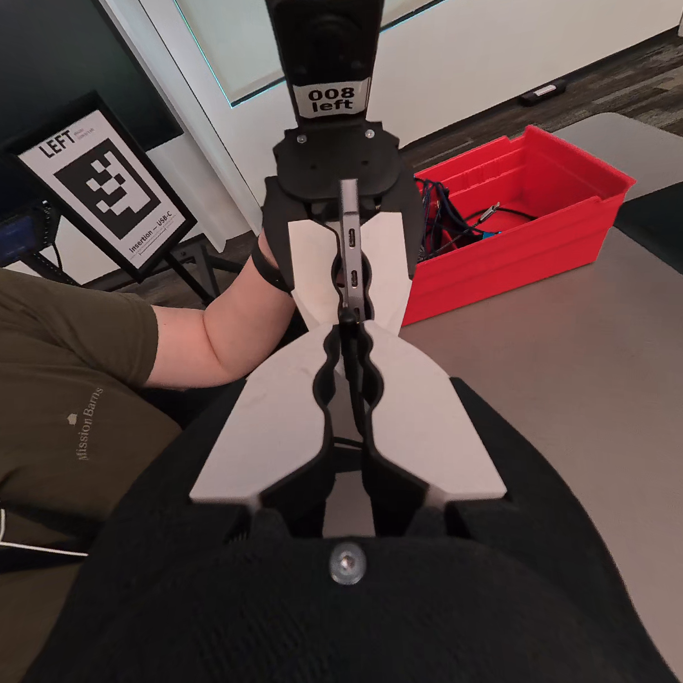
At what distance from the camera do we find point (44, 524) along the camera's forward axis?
253 millimetres

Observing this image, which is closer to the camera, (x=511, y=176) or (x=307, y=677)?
(x=307, y=677)

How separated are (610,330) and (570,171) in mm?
207

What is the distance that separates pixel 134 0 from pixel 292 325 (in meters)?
2.687

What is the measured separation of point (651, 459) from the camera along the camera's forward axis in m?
0.246

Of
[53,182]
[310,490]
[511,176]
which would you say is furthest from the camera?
[53,182]

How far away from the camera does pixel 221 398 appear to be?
0.294ft

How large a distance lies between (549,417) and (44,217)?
1.879 metres

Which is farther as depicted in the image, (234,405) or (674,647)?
(674,647)

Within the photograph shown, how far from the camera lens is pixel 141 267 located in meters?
0.779

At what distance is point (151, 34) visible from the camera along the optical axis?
78.86 inches

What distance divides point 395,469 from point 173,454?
0.051 meters

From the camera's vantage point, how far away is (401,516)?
0.909 feet

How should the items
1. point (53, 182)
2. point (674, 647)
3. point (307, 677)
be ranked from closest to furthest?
point (307, 677) → point (674, 647) → point (53, 182)

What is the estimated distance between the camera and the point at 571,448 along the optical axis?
0.272 metres

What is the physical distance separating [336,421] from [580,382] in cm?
26.1

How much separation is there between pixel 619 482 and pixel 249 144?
293.4 cm

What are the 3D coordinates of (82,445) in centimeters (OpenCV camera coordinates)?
(-23.1, 9.3, 29.0)

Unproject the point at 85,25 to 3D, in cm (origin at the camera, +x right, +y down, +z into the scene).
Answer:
(-74.2, -91.9, 95.6)

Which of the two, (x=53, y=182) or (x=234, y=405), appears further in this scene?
(x=53, y=182)

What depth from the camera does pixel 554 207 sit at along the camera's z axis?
1.411 ft

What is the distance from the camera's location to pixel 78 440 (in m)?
0.289

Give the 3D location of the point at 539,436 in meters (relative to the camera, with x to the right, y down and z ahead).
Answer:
(0.186, 0.089, 0.287)
